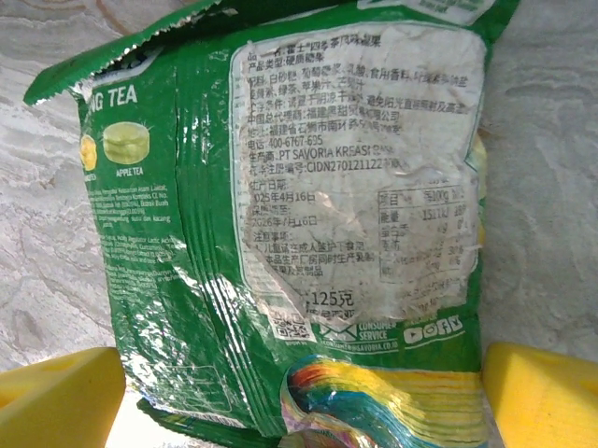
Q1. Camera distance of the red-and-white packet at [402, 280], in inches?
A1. No red-and-white packet visible.

